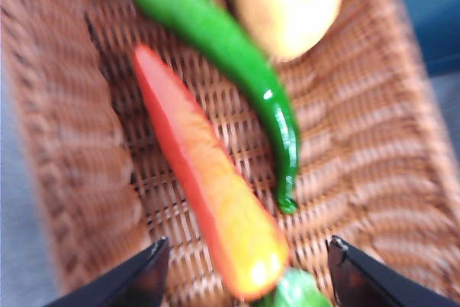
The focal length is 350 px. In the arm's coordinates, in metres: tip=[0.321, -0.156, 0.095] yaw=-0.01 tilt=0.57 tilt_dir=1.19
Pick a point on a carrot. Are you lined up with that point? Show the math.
Carrot: pixel (207, 179)
Spot straight below the gripper: (233, 246)
Offset right in the image ≈ -0.012 m
Offset up in the image ≈ 0.034 m
Image right, in the arm's axes = (cos(yaw), sin(yaw)) = (cos(-0.01), sin(-0.01)) = (1.000, -0.010)
Image up, in the arm's axes = (-sin(yaw), cos(yaw)) = (0.010, 1.000)
Move = offset right · image right + offset up · image up = -0.012 · (1.000, -0.010) + 0.034 · (0.010, 1.000) = (-0.012, 0.034) m
New position = tip + move = (0.321, -0.156) + (-0.012, 0.034) = (0.309, -0.122) m
Length of the move = √((-0.012)² + 0.034²) = 0.036 m
Lined up (within 0.02 m)? 0.036 ≥ 0.02, so no
